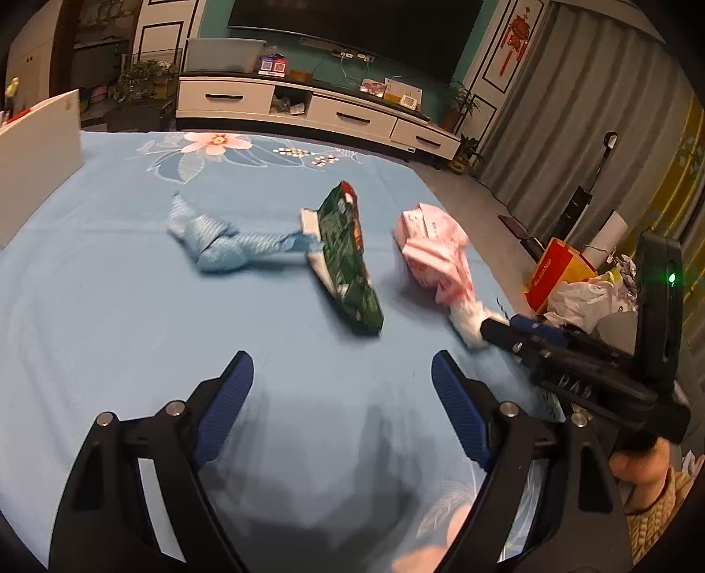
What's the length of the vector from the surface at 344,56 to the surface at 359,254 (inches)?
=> Roughly 76.2 in.
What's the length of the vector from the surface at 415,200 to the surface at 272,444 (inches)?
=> Roughly 13.9 in.
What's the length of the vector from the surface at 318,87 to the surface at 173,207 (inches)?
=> Roughly 62.8 in.
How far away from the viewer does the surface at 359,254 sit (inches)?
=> Roughly 7.3 in.
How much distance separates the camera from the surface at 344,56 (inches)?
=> Roughly 53.9 in.
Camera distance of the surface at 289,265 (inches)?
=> Roughly 8.4 in.
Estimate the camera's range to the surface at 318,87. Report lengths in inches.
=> Roughly 52.3 in.
